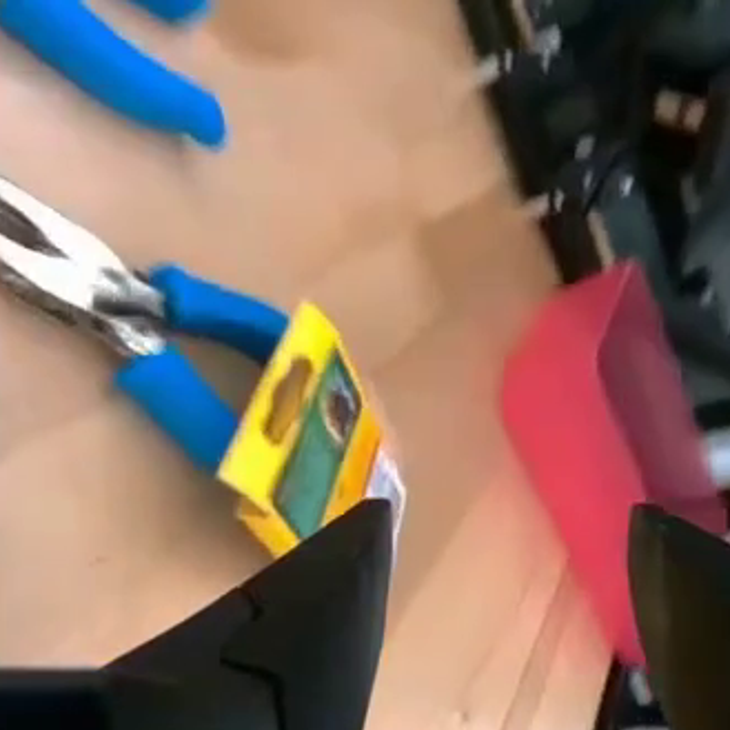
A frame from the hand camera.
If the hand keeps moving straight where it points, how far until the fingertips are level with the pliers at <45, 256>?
98 millimeters.
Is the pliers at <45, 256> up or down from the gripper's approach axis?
It's up.
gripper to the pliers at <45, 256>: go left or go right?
I'm going with left.
